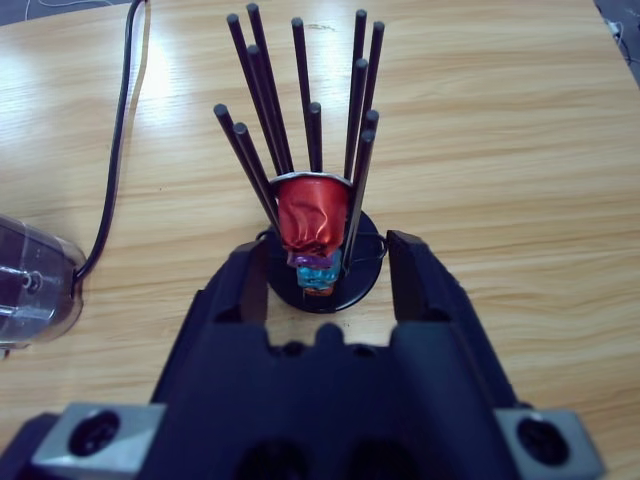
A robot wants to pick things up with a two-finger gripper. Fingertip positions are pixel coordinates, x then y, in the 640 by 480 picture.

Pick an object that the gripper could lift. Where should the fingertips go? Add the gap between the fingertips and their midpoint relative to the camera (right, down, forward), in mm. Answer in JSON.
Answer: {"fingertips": [[331, 94], [394, 111]], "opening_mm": 29, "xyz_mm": [15, -66, 129]}

